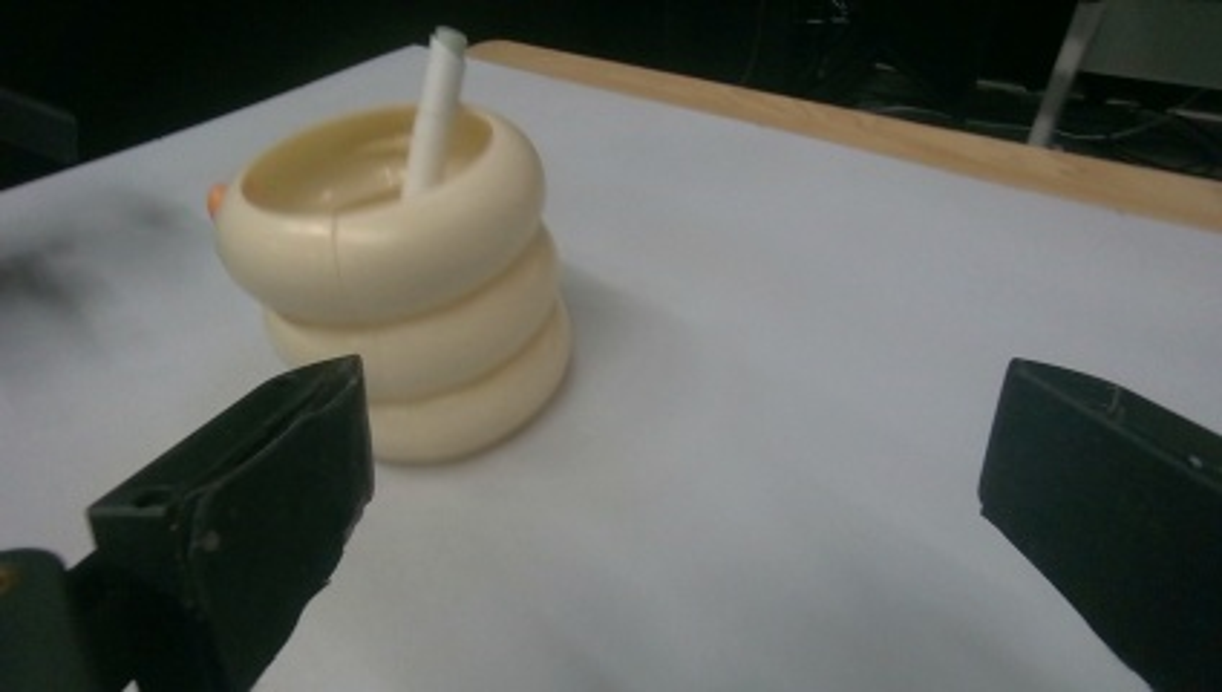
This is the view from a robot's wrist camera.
How wide do my fingers need to spread to hold the cream ribbed holder at (410, 281)?
1: 9.0 centimeters
2: 19.4 centimeters

1

From the camera's point of view, which is nearer: the cream ribbed holder at (410, 281) or the white pen-like tube at (448, 90)?
1: the cream ribbed holder
2: the white pen-like tube

1

